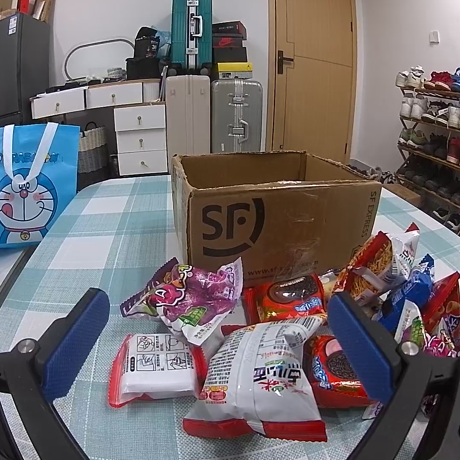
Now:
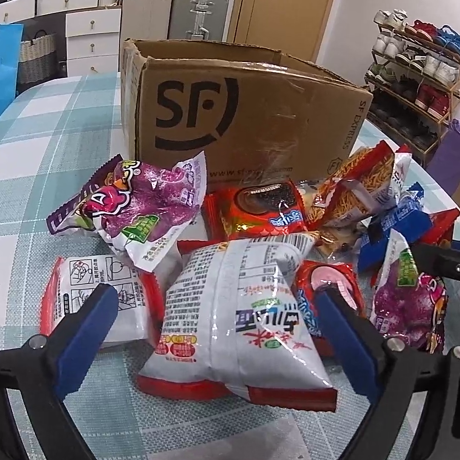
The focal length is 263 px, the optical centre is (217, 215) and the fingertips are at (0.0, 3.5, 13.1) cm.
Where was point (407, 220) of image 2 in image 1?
[411, 294]
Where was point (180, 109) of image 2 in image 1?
[220, 225]
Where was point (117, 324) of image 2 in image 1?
[169, 379]
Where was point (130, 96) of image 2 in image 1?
[181, 211]
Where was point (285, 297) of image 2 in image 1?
[289, 359]
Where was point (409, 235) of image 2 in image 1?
[418, 304]
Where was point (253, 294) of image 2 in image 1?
[266, 358]
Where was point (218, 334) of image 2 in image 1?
[241, 384]
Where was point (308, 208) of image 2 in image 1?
[329, 293]
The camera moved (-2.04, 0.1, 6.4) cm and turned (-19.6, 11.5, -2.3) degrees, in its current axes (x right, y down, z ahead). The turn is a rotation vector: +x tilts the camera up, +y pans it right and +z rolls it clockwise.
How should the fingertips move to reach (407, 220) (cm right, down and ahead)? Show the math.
Same point in image 1: (411, 294)
Lens distortion: too large to triangulate
Estimated depth ≈ 19.3 cm
Right of the camera ≈ 17.3 cm
Down from the camera ≈ 0.5 cm
Offset = (right, down, depth) - fingertips = (17.3, 0.5, 19.3) - (0.0, 3.5, 13.1) = (17.3, -3.0, 6.2) cm
Would the fingertips close on that exact spot? no
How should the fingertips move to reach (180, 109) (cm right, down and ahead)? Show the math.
Same point in image 1: (220, 225)
Lens distortion: too large to triangulate
Estimated depth ≈ 18.9 cm
Right of the camera ≈ -2.9 cm
Down from the camera ≈ -8.2 cm
Offset = (right, down, depth) - fingertips = (-2.9, -8.2, 18.9) - (0.0, 3.5, 13.1) = (-2.9, -11.7, 5.8) cm
Would the fingertips close on that exact spot? no
